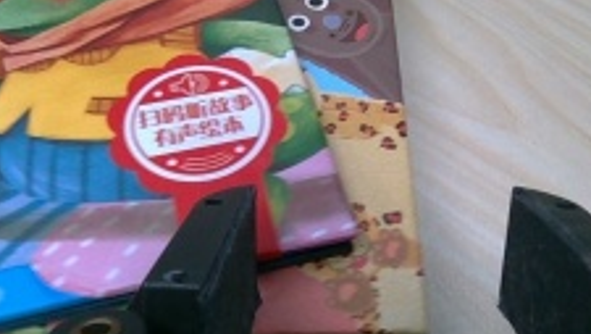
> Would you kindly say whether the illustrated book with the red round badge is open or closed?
The book is closed, with its cover facing up.
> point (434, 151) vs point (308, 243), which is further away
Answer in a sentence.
Measured from the camera, the farther of point (434, 151) and point (308, 243) is point (434, 151).
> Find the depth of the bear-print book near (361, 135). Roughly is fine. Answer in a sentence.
The depth of the bear-print book near (361, 135) is 13 centimetres.
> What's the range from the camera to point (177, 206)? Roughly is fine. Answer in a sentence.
In camera coordinates, point (177, 206) has a depth of 11 centimetres.
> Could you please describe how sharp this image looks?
Slightly blurry and low resolution
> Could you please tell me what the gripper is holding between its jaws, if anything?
Nothing; its jaws are apart
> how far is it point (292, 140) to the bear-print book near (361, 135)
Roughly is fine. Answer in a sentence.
The Euclidean distance from point (292, 140) to the bear-print book near (361, 135) measures 2 centimetres.
